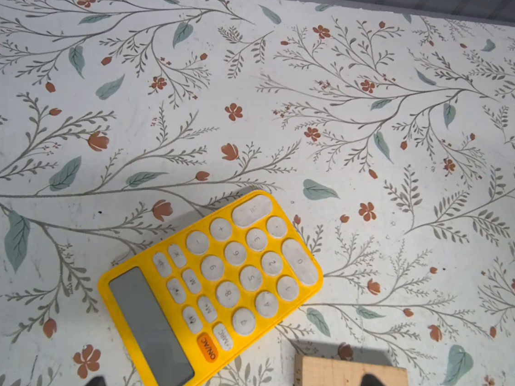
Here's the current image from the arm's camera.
What's the biggest dimension of the yellow calculator, in inches? -> 5.5
What's the grasp width for the yellow calculator, in inches? -> 3.3
What's the distance from my viewpoint to the yellow calculator, in inches? -> 8.1
